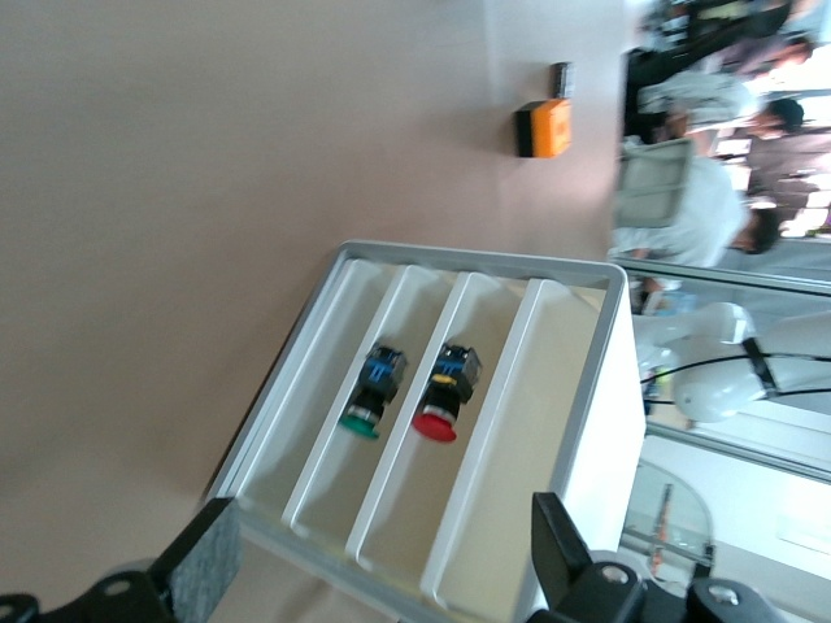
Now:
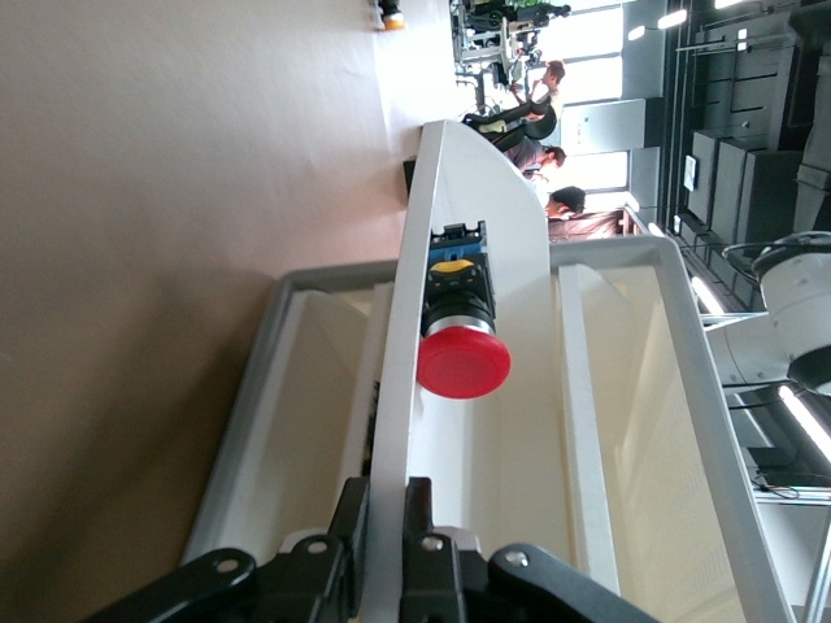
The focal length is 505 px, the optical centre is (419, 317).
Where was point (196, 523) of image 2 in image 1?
[253, 407]
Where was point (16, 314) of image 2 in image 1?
[146, 289]
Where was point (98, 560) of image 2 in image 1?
[189, 417]
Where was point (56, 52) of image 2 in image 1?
[171, 133]
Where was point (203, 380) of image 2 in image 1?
[266, 321]
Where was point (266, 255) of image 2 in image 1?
[329, 229]
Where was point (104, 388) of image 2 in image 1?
[196, 327]
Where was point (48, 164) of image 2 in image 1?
[165, 202]
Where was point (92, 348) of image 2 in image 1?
[189, 304]
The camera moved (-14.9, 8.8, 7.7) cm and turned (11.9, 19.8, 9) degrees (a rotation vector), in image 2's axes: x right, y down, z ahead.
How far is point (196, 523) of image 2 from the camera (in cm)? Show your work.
Match in image 1: (253, 407)
Lens distortion: small
With the camera's turn undone = (253, 407) rotated by (-11.9, -19.8, -9) degrees = (33, 603)
Shift in x = 33 - 196 = -163 px
Pixels from centre = 33 - 419 = -386 px
Depth = (focal length * move right - pixels from centre * move ahead) / shift = (505 * (-14.9) - (-386) * 7.7) / (-163) = (-7524.5 - (-2972.2)) / (-163) = -4552.3 / (-163) = 27.9 cm
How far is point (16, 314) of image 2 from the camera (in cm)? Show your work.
Match in image 1: (146, 289)
Lens distortion: small
With the camera's turn undone = (146, 289) rotated by (-11.9, -19.8, -9) degrees = (-148, 479)
Shift in y = 479 - 314 = 165 px
Pixels from centre = 479 - 317 = 162 px
Depth = (focal length * move down - pixels from centre * move ahead) / shift = (505 * 8.8 - 162 * 7.7) / 165 = (4444 - 1247.4) / 165 = 3196.6 / 165 = 19.4 cm
